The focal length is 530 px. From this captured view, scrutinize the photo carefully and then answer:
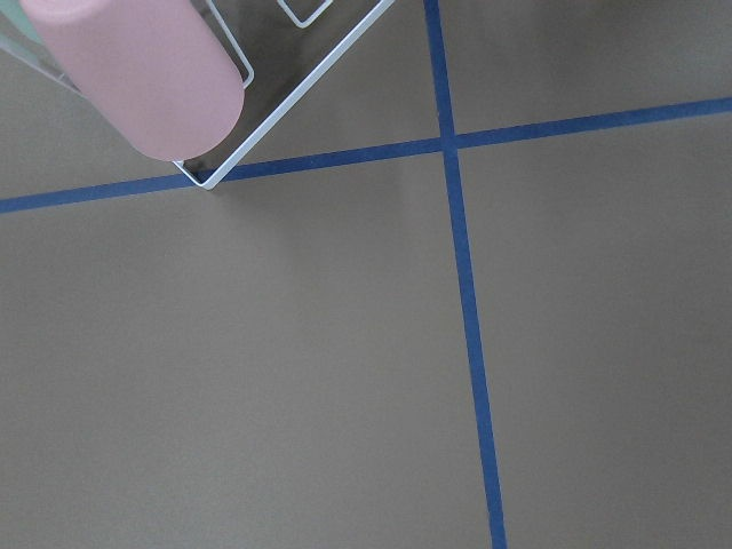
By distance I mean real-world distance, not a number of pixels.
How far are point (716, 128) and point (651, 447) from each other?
8.60 inches

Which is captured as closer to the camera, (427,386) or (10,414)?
(427,386)

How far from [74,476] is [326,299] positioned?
22.8 cm

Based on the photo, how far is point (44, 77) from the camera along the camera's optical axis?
397 mm

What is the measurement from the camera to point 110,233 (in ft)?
1.28

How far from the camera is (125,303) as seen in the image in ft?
1.27

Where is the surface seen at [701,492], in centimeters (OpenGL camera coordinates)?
(22.4, -14.4, -35.3)

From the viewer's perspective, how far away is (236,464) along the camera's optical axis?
0.38m

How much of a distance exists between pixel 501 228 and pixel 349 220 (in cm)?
10.6

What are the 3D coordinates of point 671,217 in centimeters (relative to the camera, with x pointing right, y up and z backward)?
(20.5, 4.0, -35.7)

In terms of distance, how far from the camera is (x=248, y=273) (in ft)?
1.25

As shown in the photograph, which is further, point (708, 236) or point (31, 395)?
point (31, 395)

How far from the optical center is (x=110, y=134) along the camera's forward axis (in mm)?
392

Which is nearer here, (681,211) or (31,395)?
(681,211)

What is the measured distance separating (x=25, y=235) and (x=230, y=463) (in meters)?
0.23

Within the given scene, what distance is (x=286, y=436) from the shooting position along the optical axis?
0.38m

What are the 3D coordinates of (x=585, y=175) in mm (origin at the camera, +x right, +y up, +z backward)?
(149, 69, -362)

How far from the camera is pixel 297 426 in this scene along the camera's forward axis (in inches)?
14.85

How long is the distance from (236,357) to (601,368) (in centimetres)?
25.3

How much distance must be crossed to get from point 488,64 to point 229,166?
0.20m

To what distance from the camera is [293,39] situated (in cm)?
37.9
